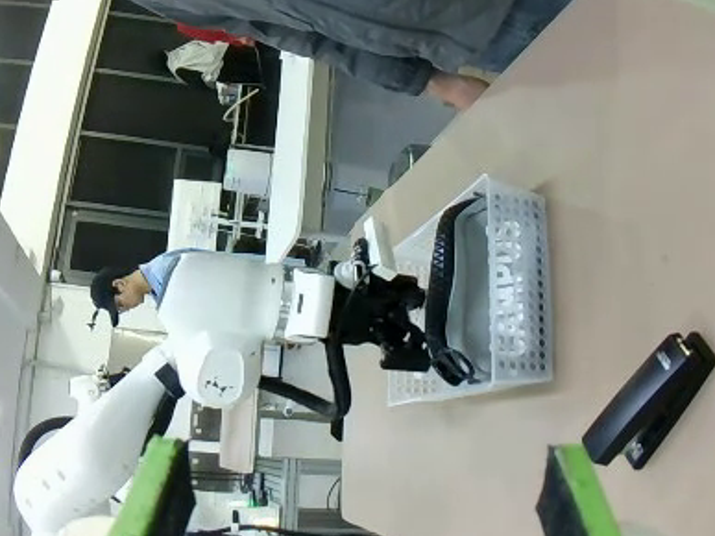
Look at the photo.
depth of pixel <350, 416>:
1.253 meters
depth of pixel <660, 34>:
0.502 meters
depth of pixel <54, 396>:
5.654 meters
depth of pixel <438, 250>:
0.670 meters
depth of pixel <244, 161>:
5.422 meters
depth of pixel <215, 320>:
0.705 meters
